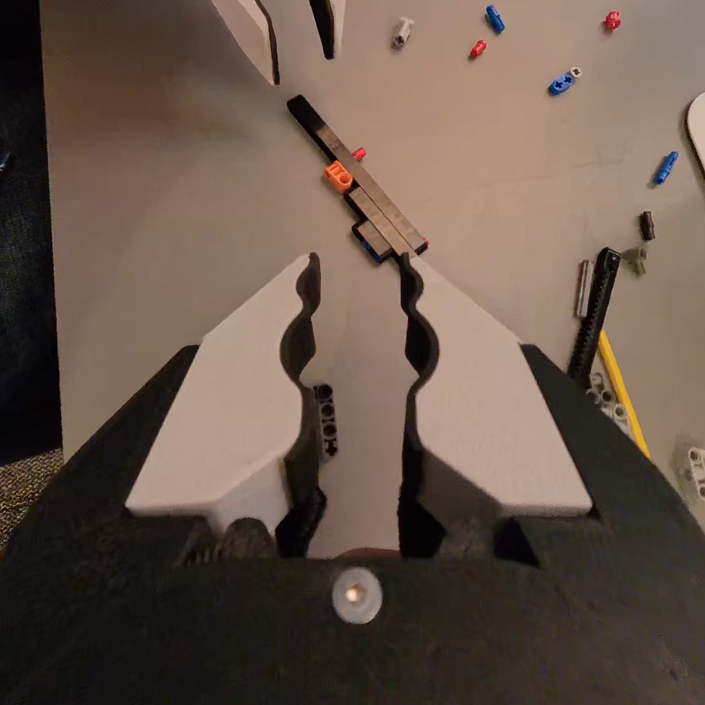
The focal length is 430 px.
the spot at (314, 275)-to-spot at (215, 179) depth gap: 7.8 cm.
camera depth of the spot at (64, 166): 19.0 cm.
viewer distance to the spot at (52, 492): 6.9 cm.
camera range to the spot at (638, 81): 24.1 cm.
further back: the spot at (213, 48) or the spot at (421, 304): The spot at (213, 48).
